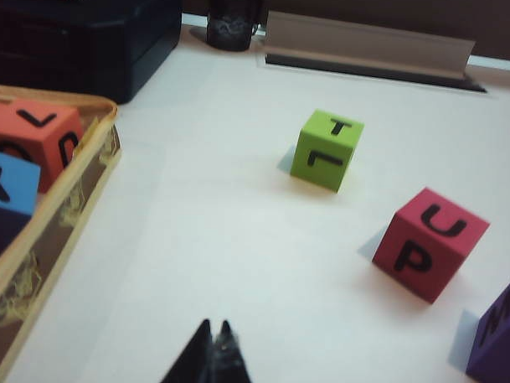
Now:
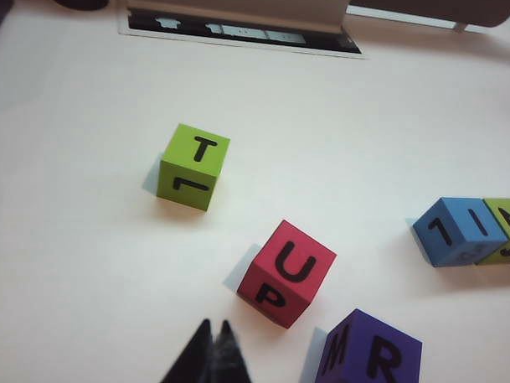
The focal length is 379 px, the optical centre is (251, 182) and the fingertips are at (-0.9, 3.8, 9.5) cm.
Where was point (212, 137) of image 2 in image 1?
[347, 121]
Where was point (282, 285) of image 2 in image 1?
[431, 238]
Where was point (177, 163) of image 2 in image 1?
[315, 134]
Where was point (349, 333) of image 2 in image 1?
out of view
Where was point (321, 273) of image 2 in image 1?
[475, 236]
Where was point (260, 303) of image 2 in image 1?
[400, 272]
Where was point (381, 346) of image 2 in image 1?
out of view
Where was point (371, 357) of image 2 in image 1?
out of view
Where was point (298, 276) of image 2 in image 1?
[448, 233]
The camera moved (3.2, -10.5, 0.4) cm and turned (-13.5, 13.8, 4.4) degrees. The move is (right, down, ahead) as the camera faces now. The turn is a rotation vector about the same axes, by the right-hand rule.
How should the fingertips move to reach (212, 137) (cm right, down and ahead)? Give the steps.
In image 1: (347, 121)
Lens distortion: small
Without the rotation = (347, 121) rotated by (13.5, -13.8, -4.4) degrees = (248, 23)
Shift in y = 23 - 137 = -114 px
Pixels from centre = 23 - 182 = -159 px
Depth = (focal length · move down - pixels from centre · move ahead) / shift = (379 · (-10.5) - (-159) · 0.4) / (-114) = (-3979.5 - (-63.6)) / (-114) = -3915.9 / (-114) = 34.4 cm
Right of the camera = (x - centre x) · depth / focal length = (212 - 251) · 34.4 / 379 = -3.5 cm
Down from the camera = (y - centre y) · depth / focal length = (137 - 182) · 34.4 / 379 = -4.1 cm
From the fingertips = (right, down, depth) - fingertips = (-3.5, -4.1, 34.4) - (-0.9, 3.8, 9.5) = (-2.6, -7.9, 24.9) cm
Between the fingers? no
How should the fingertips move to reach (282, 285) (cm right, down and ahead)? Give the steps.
In image 1: (431, 238)
Lens distortion: small
Without the rotation = (431, 238) rotated by (13.5, -13.8, -4.4) degrees = (328, 138)
Shift in y = 138 - 285 = -147 px
Pixels from centre = 138 - 182 = -44 px
Depth = (focal length · move down - pixels from centre · move ahead) / shift = (379 · (-10.5) - (-44) · 0.4) / (-147) = (-3979.5 - (-17.6)) / (-147) = -3961.9 / (-147) = 27.0 cm
Right of the camera = (x - centre x) · depth / focal length = (282 - 251) · 27.0 / 379 = 2.2 cm
Down from the camera = (y - centre y) · depth / focal length = (285 - 182) · 27.0 / 379 = 7.3 cm
From the fingertips = (right, down, depth) - fingertips = (2.2, 7.3, 27.0) - (-0.9, 3.8, 9.5) = (3.1, 3.5, 17.5) cm
Between the fingers? no
